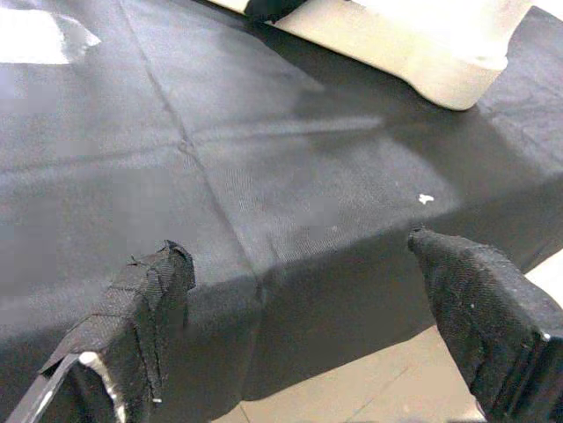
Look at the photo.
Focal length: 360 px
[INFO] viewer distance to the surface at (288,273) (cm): 16
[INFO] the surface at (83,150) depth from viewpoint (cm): 17
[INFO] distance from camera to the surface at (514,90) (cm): 37
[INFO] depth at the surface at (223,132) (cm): 21
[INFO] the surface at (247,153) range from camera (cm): 20
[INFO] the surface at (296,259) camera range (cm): 17
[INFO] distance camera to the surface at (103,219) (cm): 15
